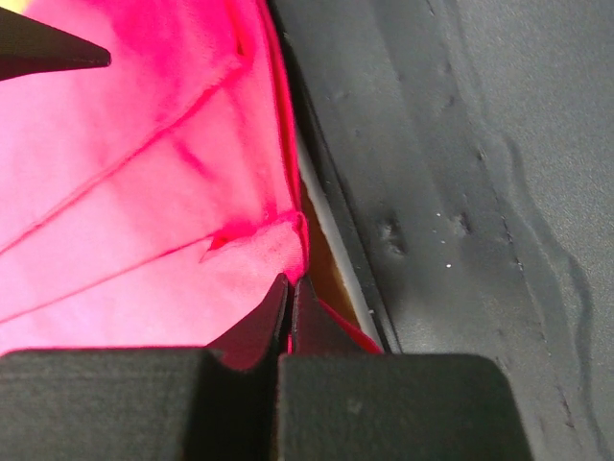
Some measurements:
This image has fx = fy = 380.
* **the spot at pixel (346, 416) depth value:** 3 centimetres
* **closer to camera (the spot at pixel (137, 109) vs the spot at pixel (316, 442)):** the spot at pixel (316, 442)
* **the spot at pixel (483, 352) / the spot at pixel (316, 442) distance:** 15 centimetres
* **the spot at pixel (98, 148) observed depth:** 22 centimetres
